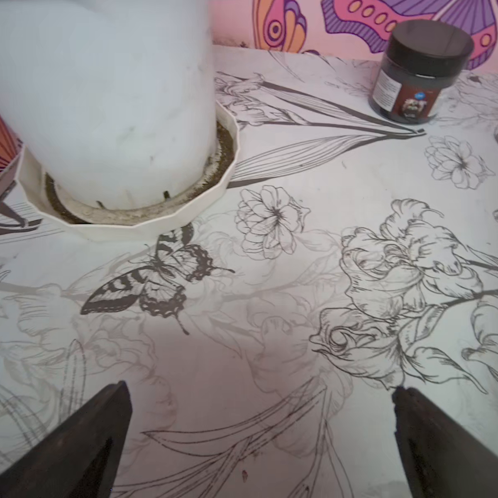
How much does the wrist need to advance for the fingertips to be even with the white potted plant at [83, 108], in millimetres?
91 millimetres.
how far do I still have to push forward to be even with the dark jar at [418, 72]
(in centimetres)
21.5 centimetres.
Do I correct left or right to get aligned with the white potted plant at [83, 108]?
Left.
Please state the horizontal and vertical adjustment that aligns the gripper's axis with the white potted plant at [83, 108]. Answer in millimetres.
Left 89 millimetres, then up 82 millimetres.
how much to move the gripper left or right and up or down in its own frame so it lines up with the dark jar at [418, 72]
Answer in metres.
Right 0.134 metres, then up 0.103 metres.
